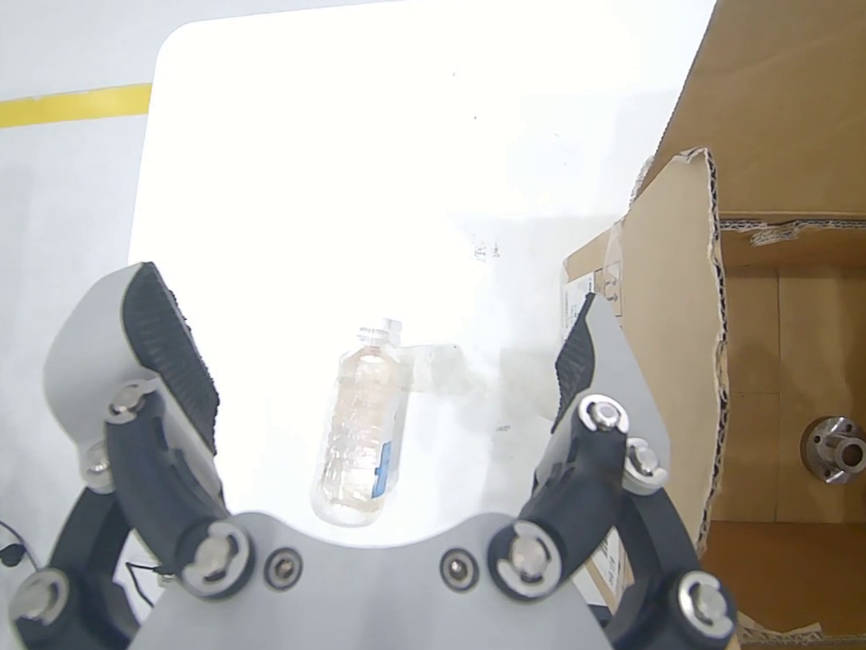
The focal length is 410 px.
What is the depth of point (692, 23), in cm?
38.6
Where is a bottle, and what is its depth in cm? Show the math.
Pixel: (360, 436)
Edges: (342, 526), (386, 321)
Size in the image = sqrt((386 - 342)^2 + (526 - 321)^2) = 210 px
True size ≈ 20.7 cm
Distance from the camera = focal length * true size / size in the image = 410 * 20.7 / 210 = 40.4 cm
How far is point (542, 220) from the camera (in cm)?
39.6
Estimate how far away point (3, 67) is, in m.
1.36
